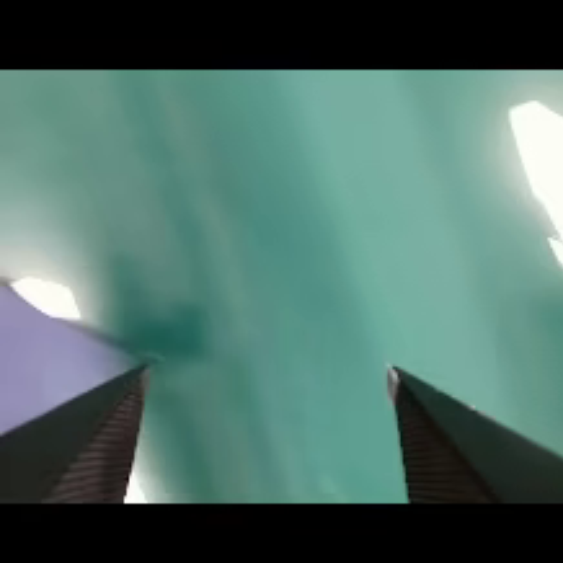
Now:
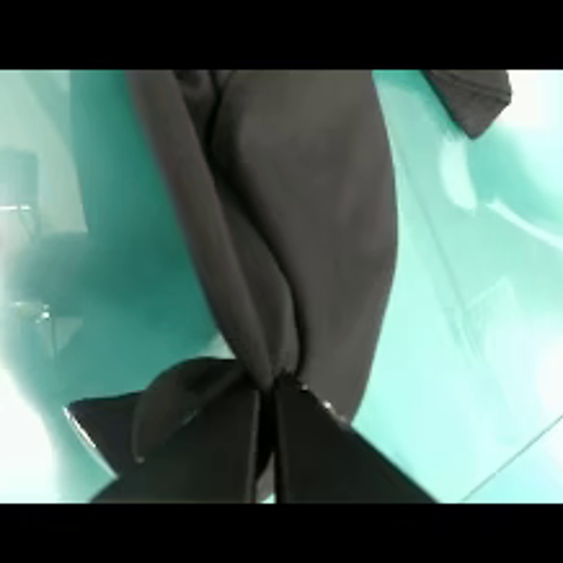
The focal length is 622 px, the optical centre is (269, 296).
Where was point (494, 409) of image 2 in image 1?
out of view
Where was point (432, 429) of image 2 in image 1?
out of view
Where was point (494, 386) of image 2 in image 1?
out of view
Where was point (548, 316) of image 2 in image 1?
out of view
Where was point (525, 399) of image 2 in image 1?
out of view
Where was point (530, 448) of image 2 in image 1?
out of view
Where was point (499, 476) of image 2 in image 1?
out of view
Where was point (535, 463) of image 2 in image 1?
out of view
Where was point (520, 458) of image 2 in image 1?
out of view
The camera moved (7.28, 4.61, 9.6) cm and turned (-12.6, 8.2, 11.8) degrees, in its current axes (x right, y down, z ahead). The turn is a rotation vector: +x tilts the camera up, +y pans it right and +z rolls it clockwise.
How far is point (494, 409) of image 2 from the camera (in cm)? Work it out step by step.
Match in image 1: out of view, so can't triangulate
Estimated depth ~ 43.5 cm
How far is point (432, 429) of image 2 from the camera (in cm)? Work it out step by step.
Match in image 1: out of view, so can't triangulate
Estimated depth ~ 41.8 cm
